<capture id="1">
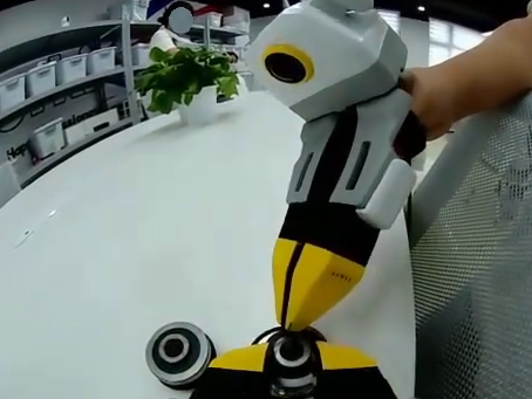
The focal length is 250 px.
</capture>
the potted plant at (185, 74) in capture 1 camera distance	69.3 centimetres
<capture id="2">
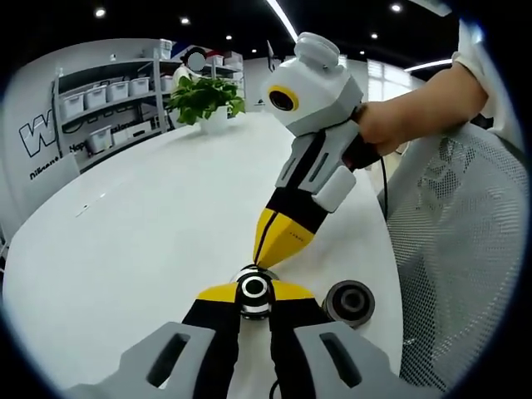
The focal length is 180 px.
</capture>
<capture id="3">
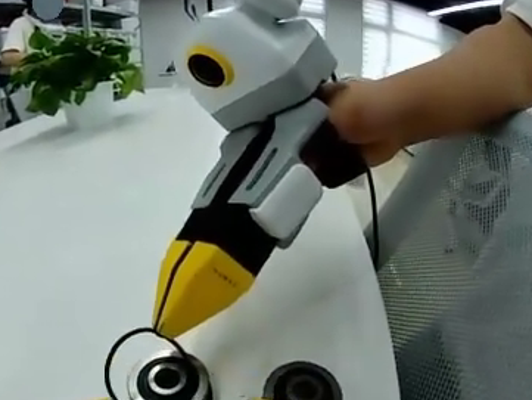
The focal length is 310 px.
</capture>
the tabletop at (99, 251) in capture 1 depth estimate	23.8 centimetres
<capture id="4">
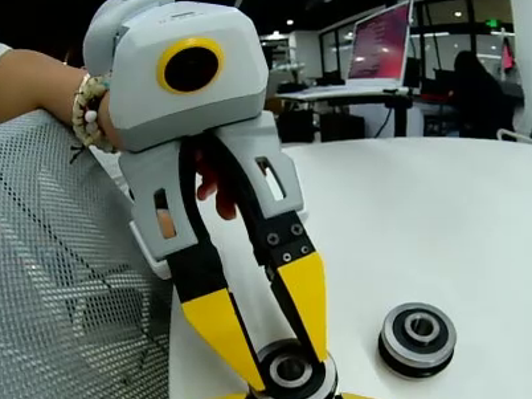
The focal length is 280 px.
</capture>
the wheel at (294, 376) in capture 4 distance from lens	10.7 centimetres
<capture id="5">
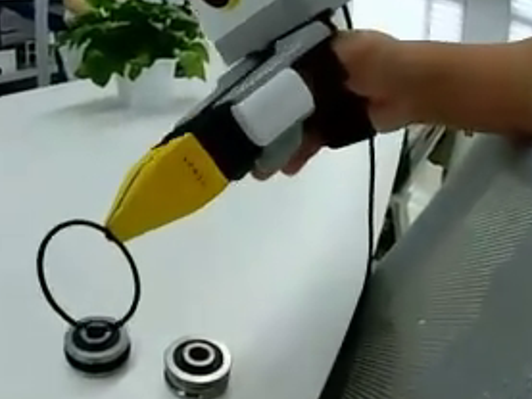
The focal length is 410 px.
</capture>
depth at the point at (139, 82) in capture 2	137.6 centimetres
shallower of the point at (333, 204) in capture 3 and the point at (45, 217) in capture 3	the point at (45, 217) in capture 3
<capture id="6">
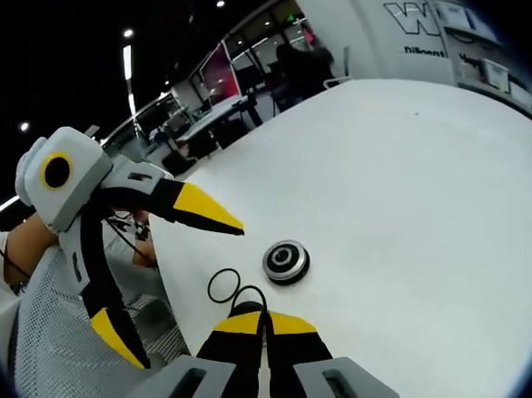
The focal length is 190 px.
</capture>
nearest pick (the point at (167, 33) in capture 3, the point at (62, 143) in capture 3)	the point at (62, 143) in capture 3
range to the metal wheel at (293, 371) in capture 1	10.2 centimetres
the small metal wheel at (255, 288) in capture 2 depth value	12.5 centimetres
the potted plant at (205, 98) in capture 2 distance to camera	63.3 centimetres
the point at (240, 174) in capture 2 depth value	34.2 centimetres
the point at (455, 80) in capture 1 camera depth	13.2 centimetres
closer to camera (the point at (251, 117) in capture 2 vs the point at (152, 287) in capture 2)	the point at (152, 287) in capture 2
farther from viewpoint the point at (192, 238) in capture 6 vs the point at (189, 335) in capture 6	the point at (192, 238) in capture 6
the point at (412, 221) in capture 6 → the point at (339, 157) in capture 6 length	16.8 centimetres
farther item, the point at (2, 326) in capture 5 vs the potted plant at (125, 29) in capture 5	the potted plant at (125, 29) in capture 5
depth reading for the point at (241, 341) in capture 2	9.9 centimetres
